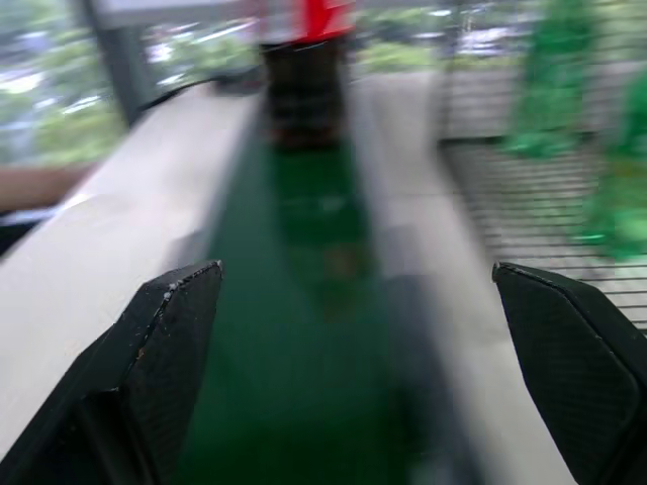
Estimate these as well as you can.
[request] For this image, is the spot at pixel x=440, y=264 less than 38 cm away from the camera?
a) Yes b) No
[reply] a
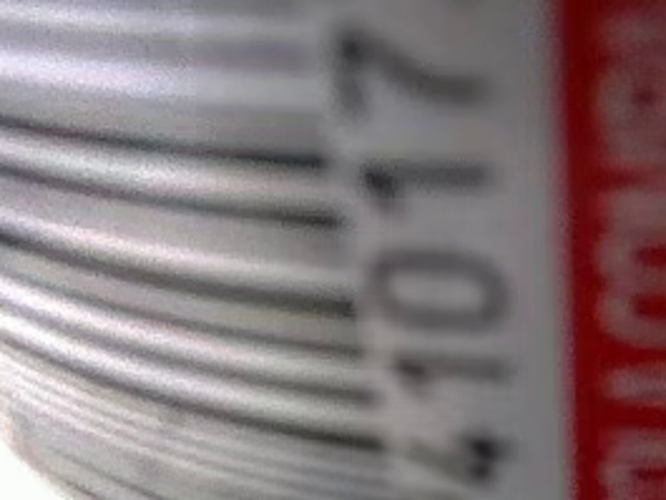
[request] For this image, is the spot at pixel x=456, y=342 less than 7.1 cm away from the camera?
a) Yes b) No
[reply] a
